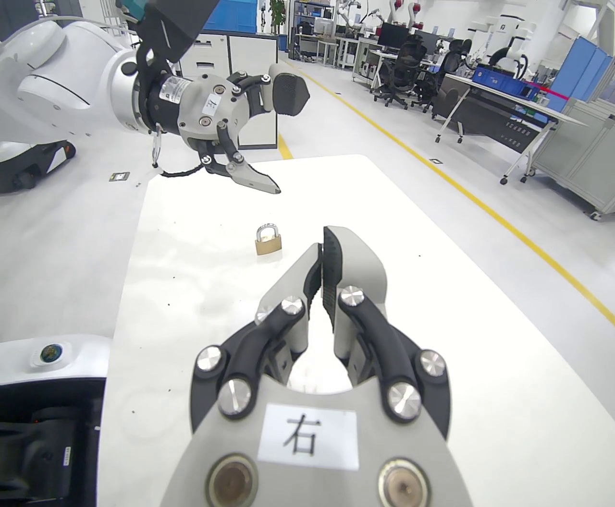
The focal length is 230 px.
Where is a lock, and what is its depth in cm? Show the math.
Location: (268, 238)
Opposite edges: (265, 224), (269, 253)
Span in the image = √((269 - 265)² + (253 - 224)²) = 29 px
True span ≈ 5.0 cm
Distance = focal length · true span / span in the image = 230 · 5.0 / 29 = 39.7 cm
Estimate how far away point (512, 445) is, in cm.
22.5
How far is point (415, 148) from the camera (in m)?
2.686
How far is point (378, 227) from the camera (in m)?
0.472
